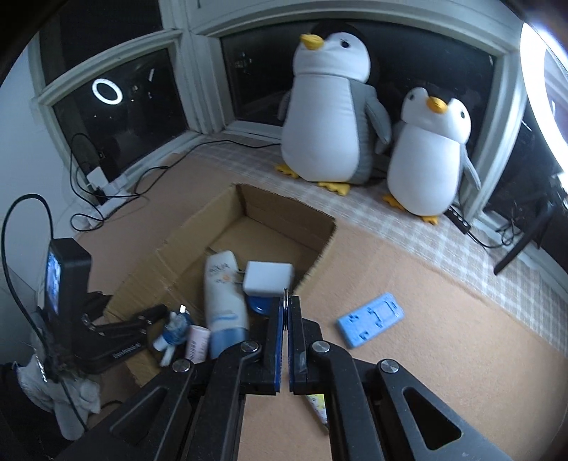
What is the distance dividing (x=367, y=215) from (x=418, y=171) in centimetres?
10.8

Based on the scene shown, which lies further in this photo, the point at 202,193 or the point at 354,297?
the point at 202,193

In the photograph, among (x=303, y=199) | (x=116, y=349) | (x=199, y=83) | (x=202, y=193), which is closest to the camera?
(x=116, y=349)

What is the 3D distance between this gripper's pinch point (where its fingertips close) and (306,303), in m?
0.122

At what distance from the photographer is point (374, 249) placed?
0.932ft

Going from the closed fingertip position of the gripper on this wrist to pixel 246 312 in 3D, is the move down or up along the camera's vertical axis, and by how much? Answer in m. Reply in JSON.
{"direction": "down", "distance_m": 0.033}

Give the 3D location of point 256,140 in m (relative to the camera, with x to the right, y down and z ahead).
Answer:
(-0.075, -0.276, 0.520)

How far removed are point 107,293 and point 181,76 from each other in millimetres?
585

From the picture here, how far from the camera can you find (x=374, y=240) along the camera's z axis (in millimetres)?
293

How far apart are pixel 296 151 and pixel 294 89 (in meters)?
0.112

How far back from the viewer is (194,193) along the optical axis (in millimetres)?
399

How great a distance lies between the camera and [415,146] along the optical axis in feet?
0.793

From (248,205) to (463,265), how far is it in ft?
1.131

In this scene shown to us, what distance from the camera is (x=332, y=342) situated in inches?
8.48

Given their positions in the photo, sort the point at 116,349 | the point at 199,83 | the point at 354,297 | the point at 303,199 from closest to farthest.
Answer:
the point at 116,349 < the point at 354,297 < the point at 303,199 < the point at 199,83

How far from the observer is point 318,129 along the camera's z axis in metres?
0.299

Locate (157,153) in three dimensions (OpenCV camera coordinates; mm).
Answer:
(-373, -272, 520)

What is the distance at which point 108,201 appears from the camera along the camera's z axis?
0.386m

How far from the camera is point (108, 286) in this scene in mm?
279

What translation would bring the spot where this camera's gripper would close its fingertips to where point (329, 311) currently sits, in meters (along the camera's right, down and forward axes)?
(0.049, 0.037, 0.108)

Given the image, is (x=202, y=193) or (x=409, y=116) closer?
(x=409, y=116)

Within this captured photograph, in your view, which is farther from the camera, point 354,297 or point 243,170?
point 243,170

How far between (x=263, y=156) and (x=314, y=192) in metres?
0.175

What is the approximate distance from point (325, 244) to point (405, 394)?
22.2 centimetres

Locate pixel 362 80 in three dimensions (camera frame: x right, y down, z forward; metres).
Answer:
(0.113, -0.243, 0.238)

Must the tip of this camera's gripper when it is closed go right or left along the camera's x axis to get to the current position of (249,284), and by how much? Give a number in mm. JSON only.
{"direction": "left", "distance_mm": 37}

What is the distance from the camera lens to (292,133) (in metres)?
0.336
